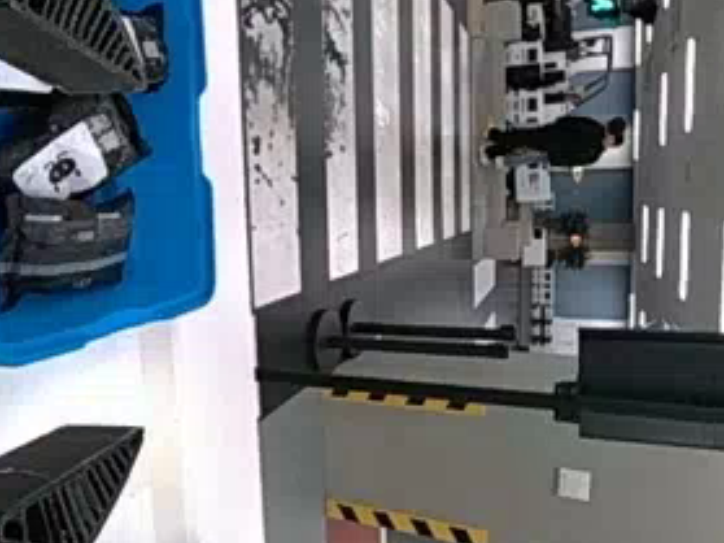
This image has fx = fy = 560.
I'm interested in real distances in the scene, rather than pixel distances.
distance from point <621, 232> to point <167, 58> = 11.9 metres.
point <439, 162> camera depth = 5.1 metres.
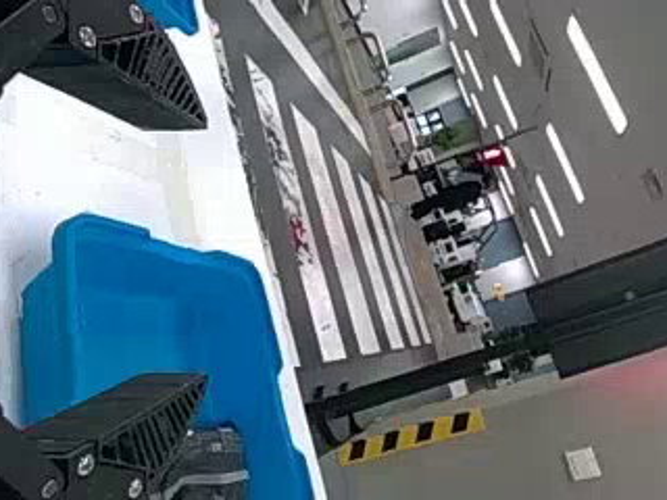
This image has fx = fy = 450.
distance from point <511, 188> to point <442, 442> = 5.7 metres.
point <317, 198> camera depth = 3.7 metres.
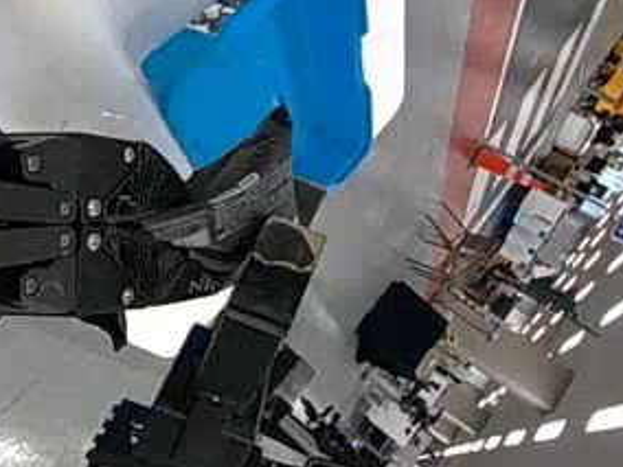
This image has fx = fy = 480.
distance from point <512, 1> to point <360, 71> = 3.4 metres.
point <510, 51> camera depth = 3.9 metres.
